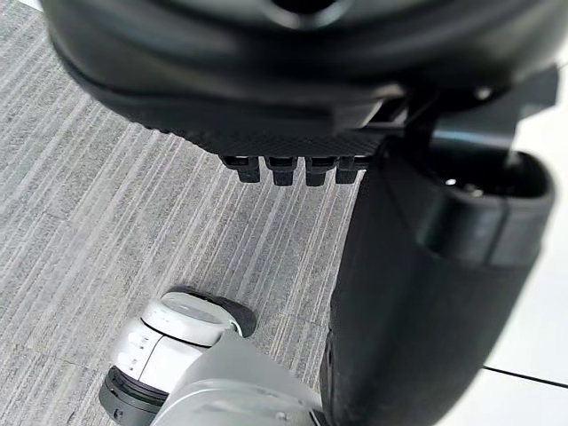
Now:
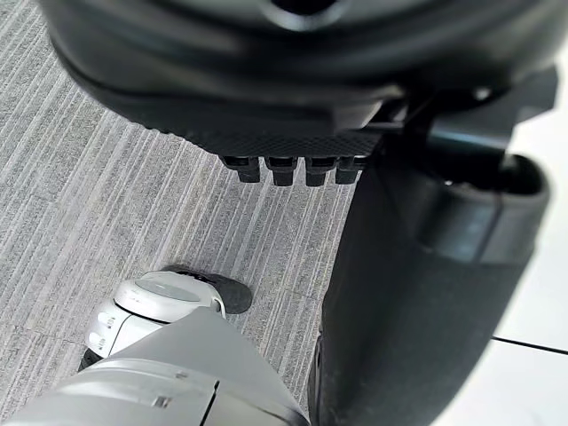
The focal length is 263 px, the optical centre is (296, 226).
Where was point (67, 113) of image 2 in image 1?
[86, 135]
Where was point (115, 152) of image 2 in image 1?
[130, 174]
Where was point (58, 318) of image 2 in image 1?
[60, 337]
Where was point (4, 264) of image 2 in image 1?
[11, 280]
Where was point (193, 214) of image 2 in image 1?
[201, 236]
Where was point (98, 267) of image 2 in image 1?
[105, 287]
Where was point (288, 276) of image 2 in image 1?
[293, 301]
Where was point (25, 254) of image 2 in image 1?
[32, 271]
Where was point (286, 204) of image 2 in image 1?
[292, 229]
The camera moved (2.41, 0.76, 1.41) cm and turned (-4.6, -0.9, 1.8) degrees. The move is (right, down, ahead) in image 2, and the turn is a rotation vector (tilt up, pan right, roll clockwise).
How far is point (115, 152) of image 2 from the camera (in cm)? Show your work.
In image 1: (130, 174)
Lens distortion: small
With the camera's turn undone = (130, 174) rotated by (4.6, 0.9, -1.8) degrees = (131, 158)
Disparity in x = 131 - 115 = 16 px
Pixels from centre = 131 - 296 = -165 px
Depth = (focal length * move right - pixels from centre * move ahead) / disparity = (263 * 2.41 - (-165) * 1.41) / 16 = (633.83 - (-232.65)) / 16 = 866.48 / 16 = 54.2 cm
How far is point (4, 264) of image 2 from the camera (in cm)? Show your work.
In image 1: (11, 280)
Lens distortion: too large to triangulate
Depth: about 47.4 cm
